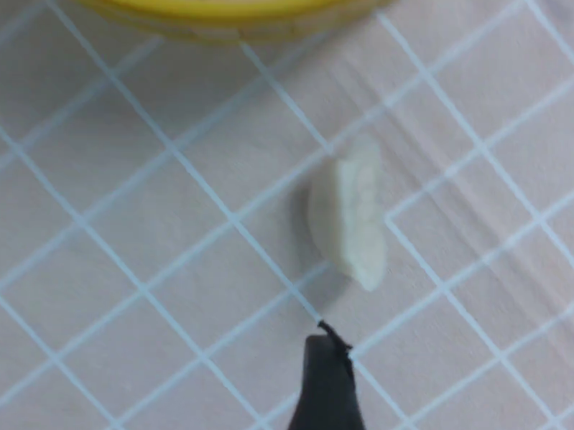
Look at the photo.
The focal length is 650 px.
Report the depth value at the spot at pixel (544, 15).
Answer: 11.0 inches
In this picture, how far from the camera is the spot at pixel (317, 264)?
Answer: 11.0 inches
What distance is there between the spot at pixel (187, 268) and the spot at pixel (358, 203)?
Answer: 3.1 inches
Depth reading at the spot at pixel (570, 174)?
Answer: 11.2 inches
